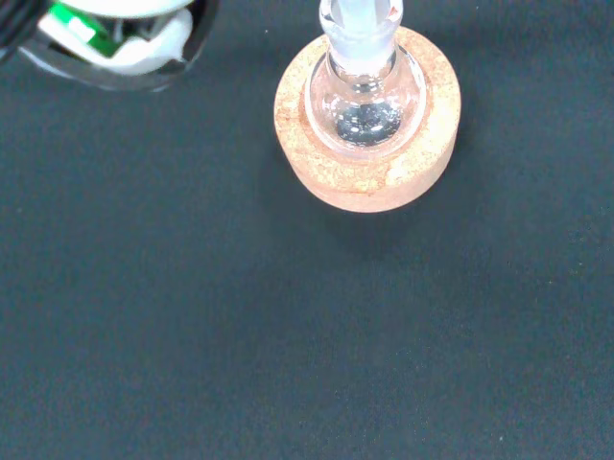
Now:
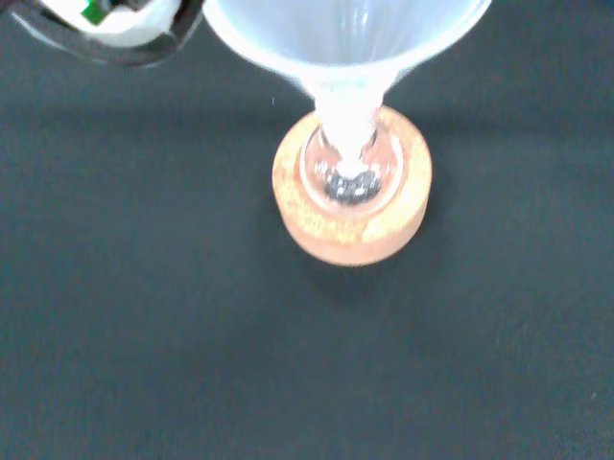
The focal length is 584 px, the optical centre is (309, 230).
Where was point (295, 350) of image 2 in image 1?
[319, 313]
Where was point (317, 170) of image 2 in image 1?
[325, 107]
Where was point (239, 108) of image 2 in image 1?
[229, 43]
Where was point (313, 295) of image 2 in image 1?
[334, 251]
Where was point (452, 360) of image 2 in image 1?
[497, 310]
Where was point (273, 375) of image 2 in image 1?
[299, 342]
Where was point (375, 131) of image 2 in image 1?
[394, 52]
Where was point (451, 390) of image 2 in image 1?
[499, 343]
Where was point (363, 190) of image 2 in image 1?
[381, 126]
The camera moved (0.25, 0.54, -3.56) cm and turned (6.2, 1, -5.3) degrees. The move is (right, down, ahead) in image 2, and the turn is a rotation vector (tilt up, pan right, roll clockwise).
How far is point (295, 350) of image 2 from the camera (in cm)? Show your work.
In image 1: (319, 313)
Lens distortion: small
Corrected for the turn = (319, 313) rotated by (-6.2, -1, 5.3) degrees = (298, 379)
Shift in y = 379 - 350 = 29 px
Pixels from centre = 379 - 230 = 149 px
Depth = (focal length × move down - pixels from centre × move ahead) / shift = (584 × 0.54 - 149 × (-3.56)) / 29 = (315.36 - (-530.44)) / 29 = 845.8 / 29 = 29.2 cm
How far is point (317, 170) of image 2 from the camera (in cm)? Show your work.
In image 1: (325, 107)
Lens distortion: small
Corrected for the turn = (325, 107) rotated by (-6.2, -1, 5.3) degrees = (323, 173)
Shift in x = 323 - 317 = 6 px, too small to triangulate
Depth ≈ 28.2 cm
